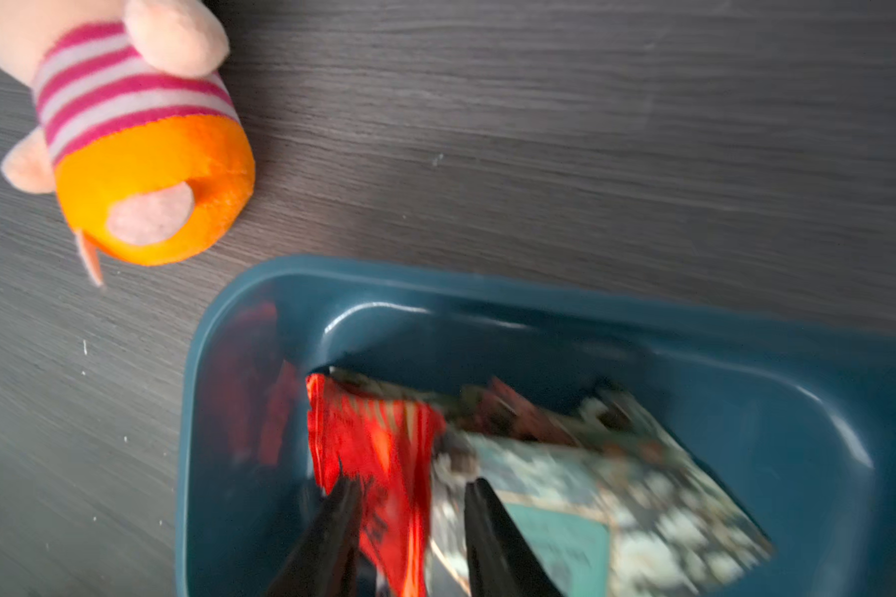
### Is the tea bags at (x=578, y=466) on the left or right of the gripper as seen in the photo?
The tea bags at (x=578, y=466) is positioned to the gripper's right.

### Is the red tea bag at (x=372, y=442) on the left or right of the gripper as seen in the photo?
The red tea bag at (x=372, y=442) is positioned to the gripper's left.

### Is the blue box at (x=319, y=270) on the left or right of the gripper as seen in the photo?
The blue box at (x=319, y=270) is positioned to the gripper's left.

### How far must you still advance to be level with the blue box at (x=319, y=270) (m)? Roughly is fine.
Depth-wise, along the approach, the blue box at (x=319, y=270) lies in front of the fingers by 0.03m.

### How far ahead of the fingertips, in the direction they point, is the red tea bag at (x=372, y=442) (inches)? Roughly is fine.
Along where the gripper points, the separation between its tips and the red tea bag at (x=372, y=442) is 1in.

